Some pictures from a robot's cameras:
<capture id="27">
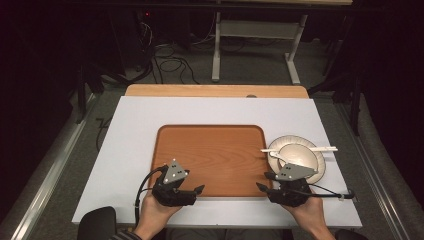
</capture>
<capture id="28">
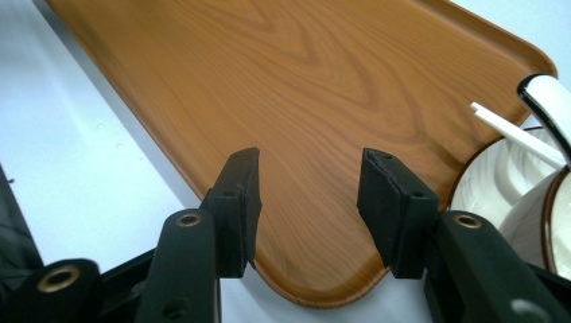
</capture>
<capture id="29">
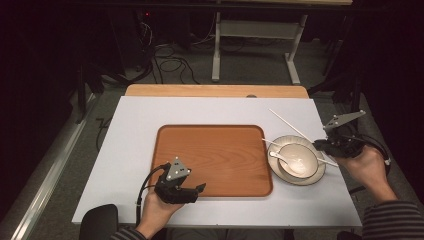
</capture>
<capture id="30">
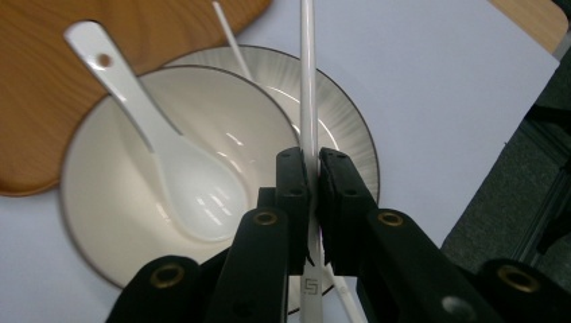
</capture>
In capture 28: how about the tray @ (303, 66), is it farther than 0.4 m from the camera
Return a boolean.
false
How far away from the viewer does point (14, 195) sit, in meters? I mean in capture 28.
0.161 m
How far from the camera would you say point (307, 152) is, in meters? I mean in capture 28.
0.178 m
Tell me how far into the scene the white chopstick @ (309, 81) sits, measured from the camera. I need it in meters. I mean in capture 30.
0.108 m
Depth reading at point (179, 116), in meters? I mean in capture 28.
0.190 m
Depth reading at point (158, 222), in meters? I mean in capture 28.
0.156 m
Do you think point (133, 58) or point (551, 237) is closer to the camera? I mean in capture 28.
point (551, 237)
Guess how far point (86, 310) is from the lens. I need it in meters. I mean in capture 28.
0.051 m
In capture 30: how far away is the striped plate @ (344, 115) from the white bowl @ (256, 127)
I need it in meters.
0.070 m
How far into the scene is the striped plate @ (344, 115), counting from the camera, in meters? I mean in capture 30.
0.214 m
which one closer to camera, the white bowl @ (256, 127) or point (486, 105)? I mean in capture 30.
the white bowl @ (256, 127)
